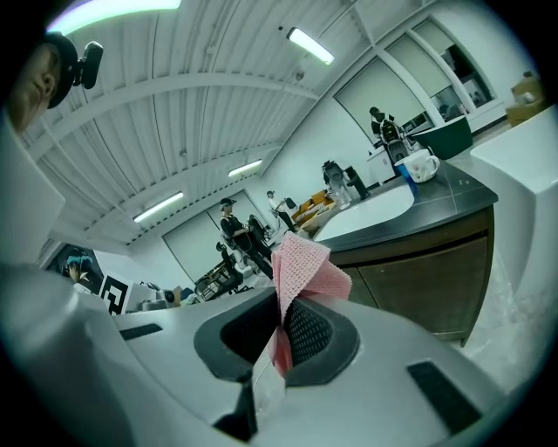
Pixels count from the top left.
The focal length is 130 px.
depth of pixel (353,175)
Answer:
2.0 ft
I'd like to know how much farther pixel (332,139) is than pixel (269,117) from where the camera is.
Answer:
1.7 ft
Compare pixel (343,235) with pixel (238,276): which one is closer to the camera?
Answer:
pixel (343,235)
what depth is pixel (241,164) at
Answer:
13.1 ft
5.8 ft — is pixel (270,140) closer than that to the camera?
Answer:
no
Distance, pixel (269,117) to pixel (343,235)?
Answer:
11.0 ft
